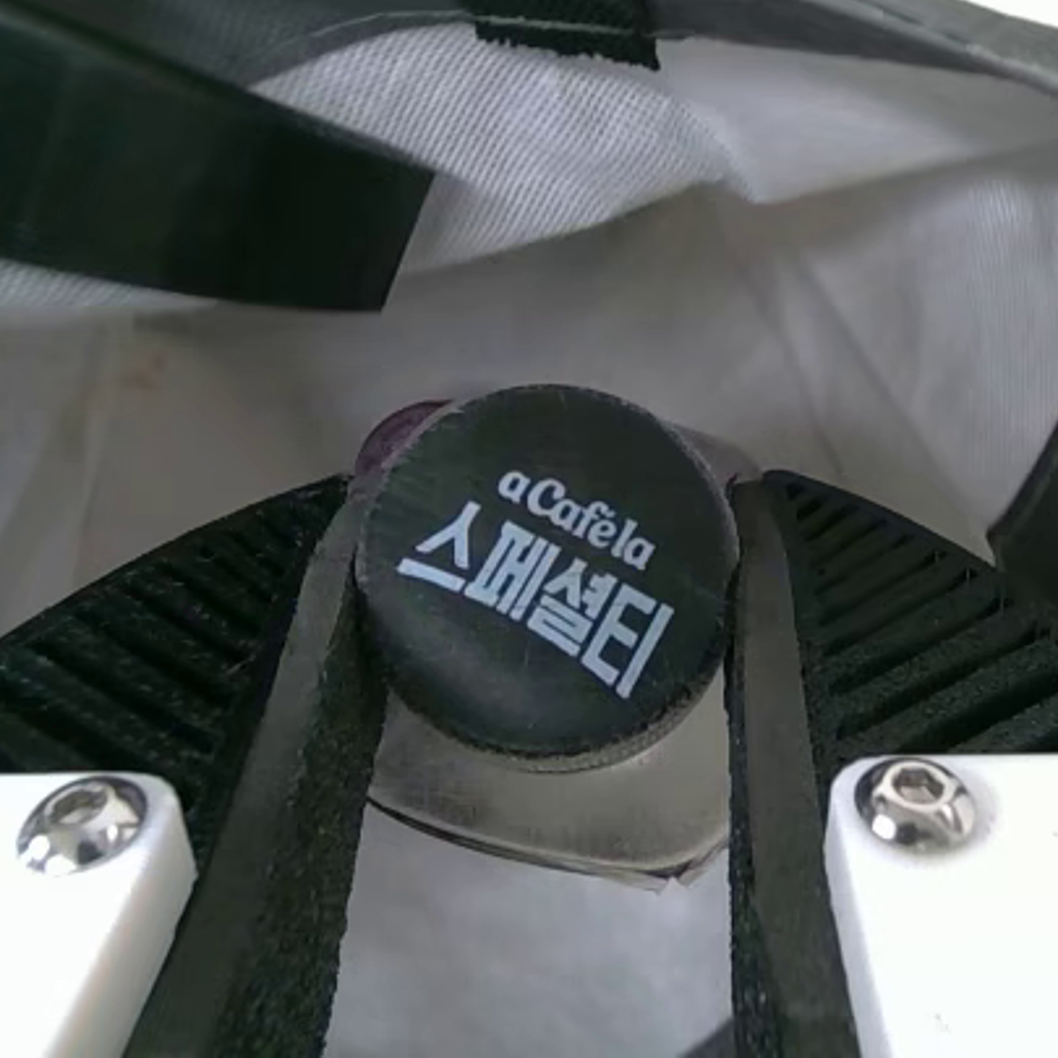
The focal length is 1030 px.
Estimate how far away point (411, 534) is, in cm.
9.9
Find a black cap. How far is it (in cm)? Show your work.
Position in the image: (547, 549)
Endpoints: (518, 761), (570, 389)
Apparent size = sqrt((570 - 518)^2 + (761 - 389)^2) = 376 px
Real size ≈ 3.6 cm
Distance from the camera = focal length * real size / apparent size = 1030 * 3.6 / 376 = 9.9 cm
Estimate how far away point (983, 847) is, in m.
0.060
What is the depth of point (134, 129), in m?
0.110
